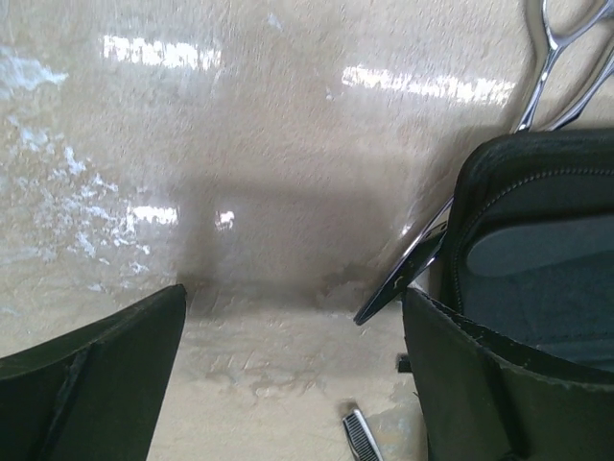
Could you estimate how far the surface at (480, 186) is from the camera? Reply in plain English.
It's roughly 4.6 inches from the lens.

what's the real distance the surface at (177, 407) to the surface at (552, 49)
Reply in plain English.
The distance is about 8.2 inches.

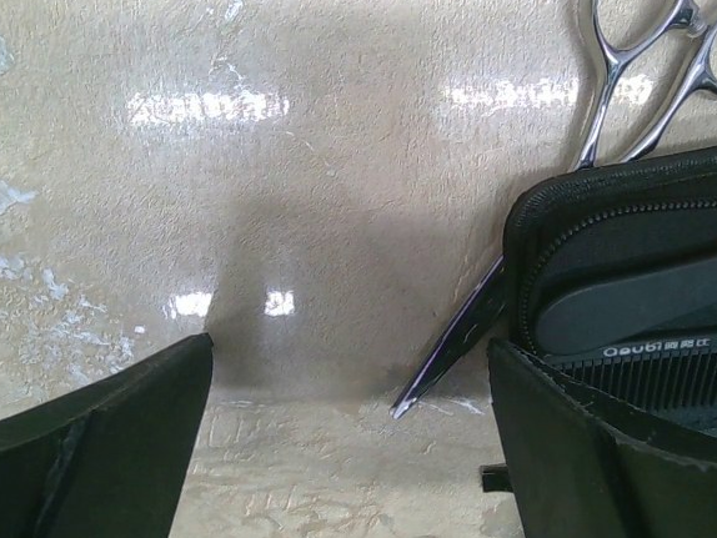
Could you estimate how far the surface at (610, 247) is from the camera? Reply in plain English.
It's roughly 4.7 inches from the lens.

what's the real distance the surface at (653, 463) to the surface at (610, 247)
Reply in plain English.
The distance is about 2.8 inches.

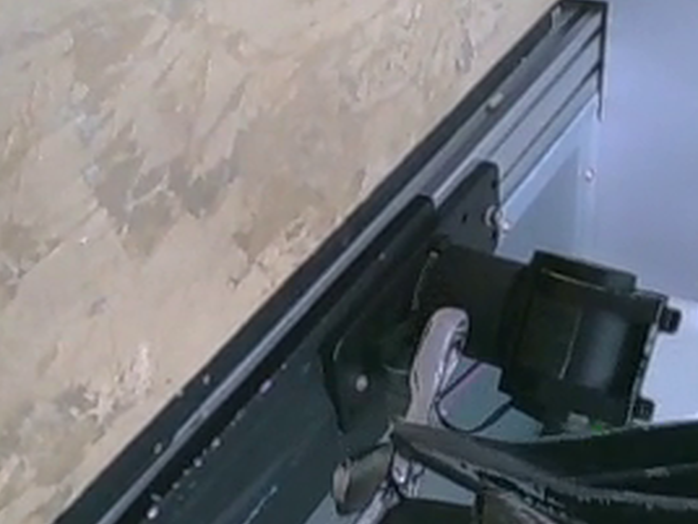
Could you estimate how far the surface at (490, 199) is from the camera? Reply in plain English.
It's roughly 26.8 inches from the lens.

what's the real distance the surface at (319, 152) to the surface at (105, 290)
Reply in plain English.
The distance is about 5.9 inches.

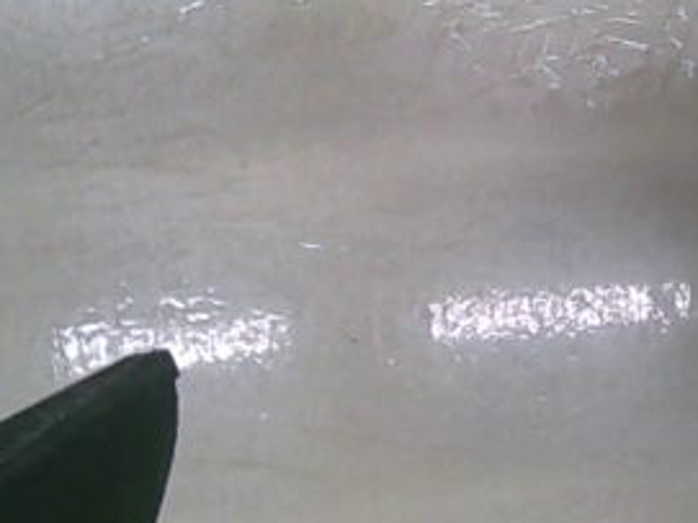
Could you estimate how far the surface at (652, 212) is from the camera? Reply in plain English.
It's roughly 11.3 inches from the lens.

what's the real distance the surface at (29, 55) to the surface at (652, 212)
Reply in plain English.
The distance is about 7.0 inches.

